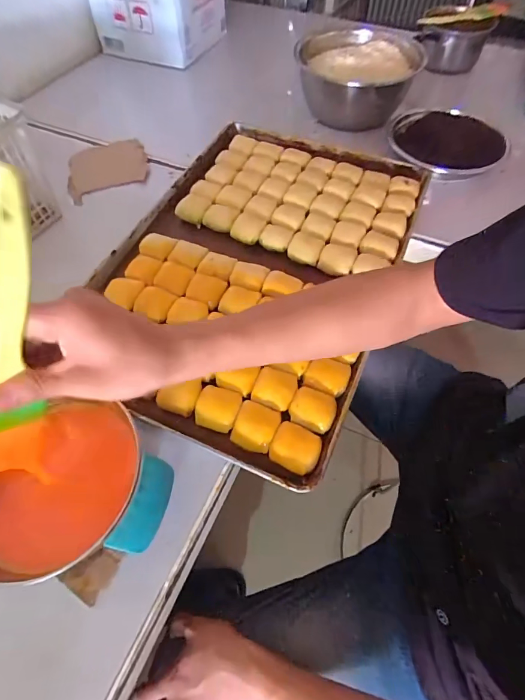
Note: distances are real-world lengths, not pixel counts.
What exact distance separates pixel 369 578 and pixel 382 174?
61.8 centimetres

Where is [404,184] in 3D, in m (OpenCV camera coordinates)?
(0.239, -0.278, 0.628)

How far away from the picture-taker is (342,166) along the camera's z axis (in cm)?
66.5

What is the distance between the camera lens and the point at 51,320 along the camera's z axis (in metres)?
0.228

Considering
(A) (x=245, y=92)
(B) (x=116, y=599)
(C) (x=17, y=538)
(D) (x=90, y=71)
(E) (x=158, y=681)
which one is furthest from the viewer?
(A) (x=245, y=92)

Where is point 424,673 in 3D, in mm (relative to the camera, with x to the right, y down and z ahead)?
(165, 331, 382)

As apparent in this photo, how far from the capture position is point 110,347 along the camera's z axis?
239 mm

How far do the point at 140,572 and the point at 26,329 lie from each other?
272 mm

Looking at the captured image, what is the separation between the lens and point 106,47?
2.988 feet

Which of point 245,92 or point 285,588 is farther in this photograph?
point 245,92

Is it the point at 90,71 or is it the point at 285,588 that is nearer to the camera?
the point at 285,588

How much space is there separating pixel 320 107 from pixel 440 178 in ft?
0.913

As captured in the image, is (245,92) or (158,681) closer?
(158,681)

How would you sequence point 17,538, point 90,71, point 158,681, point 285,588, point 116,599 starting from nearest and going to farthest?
point 17,538
point 116,599
point 158,681
point 285,588
point 90,71

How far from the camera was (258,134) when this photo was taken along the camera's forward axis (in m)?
0.720

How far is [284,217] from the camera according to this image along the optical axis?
59.9cm

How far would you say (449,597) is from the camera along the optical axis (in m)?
0.389

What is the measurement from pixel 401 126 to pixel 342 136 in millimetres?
116

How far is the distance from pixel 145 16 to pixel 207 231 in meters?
0.612

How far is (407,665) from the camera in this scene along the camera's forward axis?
384 mm

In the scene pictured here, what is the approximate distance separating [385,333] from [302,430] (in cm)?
14.7

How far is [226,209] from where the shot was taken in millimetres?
612

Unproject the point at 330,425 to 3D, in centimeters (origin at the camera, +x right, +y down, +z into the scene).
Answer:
(7.7, 8.5, 42.5)
